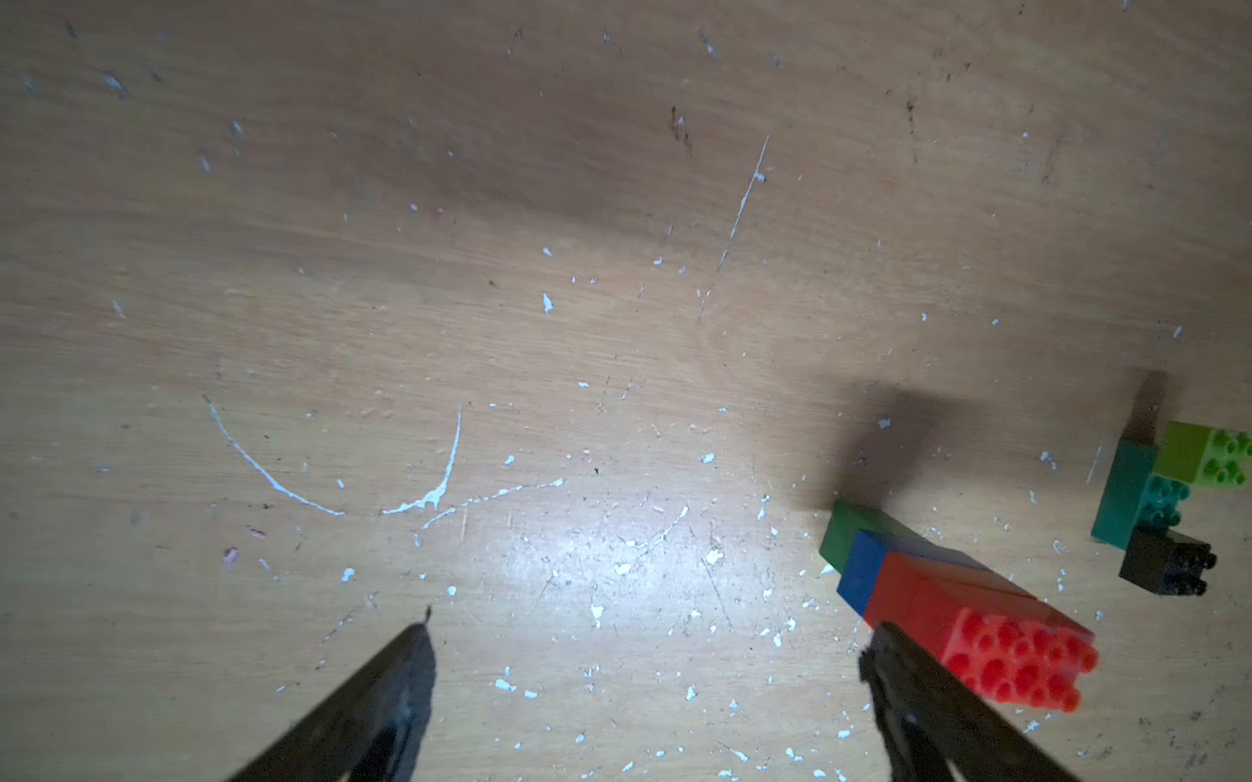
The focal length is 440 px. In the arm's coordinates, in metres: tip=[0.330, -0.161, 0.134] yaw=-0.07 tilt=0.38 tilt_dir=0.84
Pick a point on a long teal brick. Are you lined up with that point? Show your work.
Long teal brick: pixel (1127, 497)
Spot straight below the gripper: (580, 460)
Error right in the image ≈ 0.334 m
Error up in the image ≈ -0.040 m
Image right, in the arm's axes = (cos(yaw), sin(yaw)) = (cos(-0.07), sin(-0.07)) = (0.998, -0.070)
Image up, in the arm's axes = (-sin(yaw), cos(yaw)) = (0.070, 0.998)
Move = error right · image right + error up · image up = 0.334 · (0.998, -0.070) + (-0.040) · (0.070, 0.998) = (0.331, -0.063) m
New position = tip + move = (0.330, -0.161) + (0.331, -0.063) = (0.661, -0.224) m
Length of the move = √(0.331² + (-0.063)²) = 0.337 m
Lined up (within 0.02 m)? 0.337 ≥ 0.02, so no
